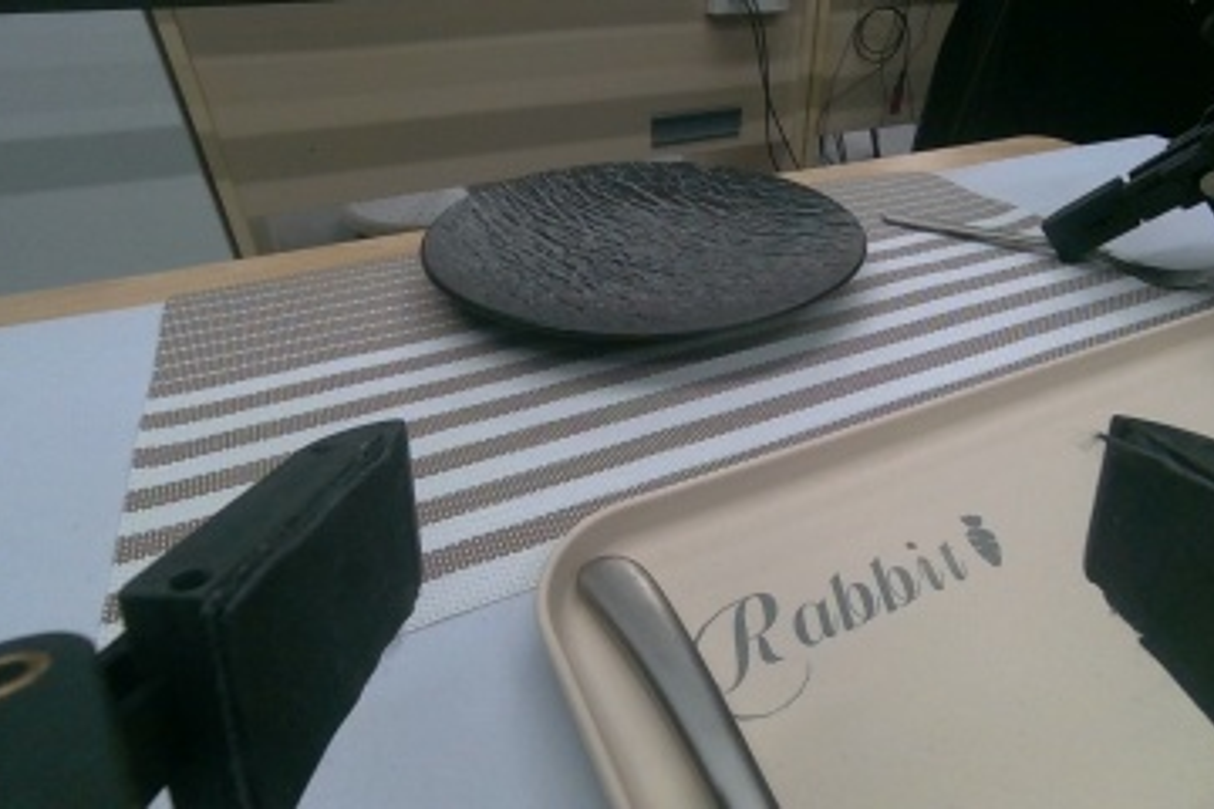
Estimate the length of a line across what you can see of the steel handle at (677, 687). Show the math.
Actual span ~ 1.3 cm
Edges: (658, 700), (706, 669)
Apparent span = sqrt((706 - 658)**2 + (700 - 669)**2) = 57 px
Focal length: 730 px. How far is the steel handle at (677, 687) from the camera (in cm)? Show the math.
Distance from the camera = focal length * actual span / apparent span = 730 * 1.3 / 57 = 16.6 cm
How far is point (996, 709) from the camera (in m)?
0.17
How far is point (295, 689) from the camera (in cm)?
6.7
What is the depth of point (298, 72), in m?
1.19
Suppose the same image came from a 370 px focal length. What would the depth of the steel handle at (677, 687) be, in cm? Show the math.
Distance from the camera = focal length * actual span / apparent span = 370 * 1.3 / 57 = 8.4 cm
